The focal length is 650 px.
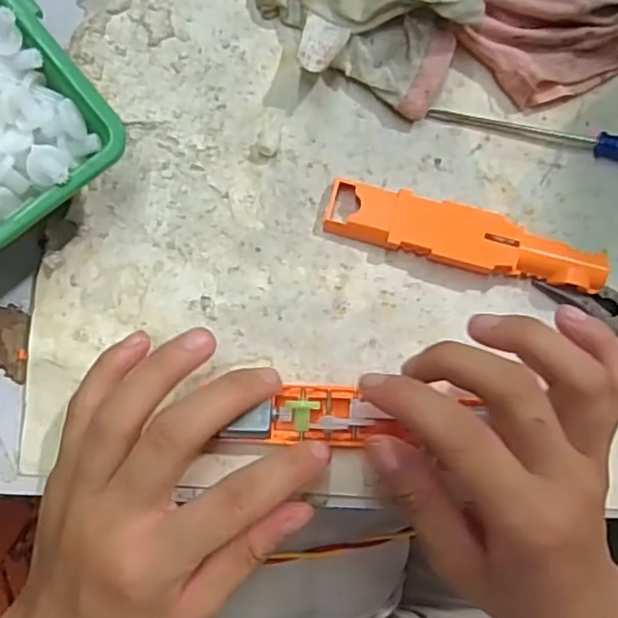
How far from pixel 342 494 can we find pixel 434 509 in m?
0.051

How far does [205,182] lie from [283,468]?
4.82 inches

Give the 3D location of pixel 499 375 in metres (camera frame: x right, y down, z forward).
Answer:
(0.063, 0.022, 0.212)

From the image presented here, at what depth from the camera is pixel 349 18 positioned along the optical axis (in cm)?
27.1

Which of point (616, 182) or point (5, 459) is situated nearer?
point (5, 459)

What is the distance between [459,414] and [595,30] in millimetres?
183

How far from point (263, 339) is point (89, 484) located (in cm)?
8.9

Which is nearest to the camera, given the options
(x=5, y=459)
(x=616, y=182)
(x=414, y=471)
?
(x=414, y=471)

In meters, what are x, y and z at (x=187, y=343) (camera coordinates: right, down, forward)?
(-0.041, 0.012, 0.222)

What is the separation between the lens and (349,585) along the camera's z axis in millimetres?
367

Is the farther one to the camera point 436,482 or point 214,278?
point 214,278

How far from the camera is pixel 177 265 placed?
272 millimetres

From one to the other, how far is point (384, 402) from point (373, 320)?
0.193 feet

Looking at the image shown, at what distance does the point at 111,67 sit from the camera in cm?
27.8

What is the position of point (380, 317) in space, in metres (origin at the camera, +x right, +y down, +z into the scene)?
(0.030, 0.004, 0.276)

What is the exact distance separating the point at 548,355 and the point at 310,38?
6.20 inches

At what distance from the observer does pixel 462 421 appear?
0.211 m

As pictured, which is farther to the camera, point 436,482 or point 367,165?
point 367,165

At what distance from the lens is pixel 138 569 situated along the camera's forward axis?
209 mm

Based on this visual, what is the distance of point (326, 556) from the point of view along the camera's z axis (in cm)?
35.9

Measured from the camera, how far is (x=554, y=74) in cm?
28.3

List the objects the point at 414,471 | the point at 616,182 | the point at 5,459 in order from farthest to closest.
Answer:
the point at 616,182, the point at 5,459, the point at 414,471

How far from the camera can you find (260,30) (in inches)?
11.21
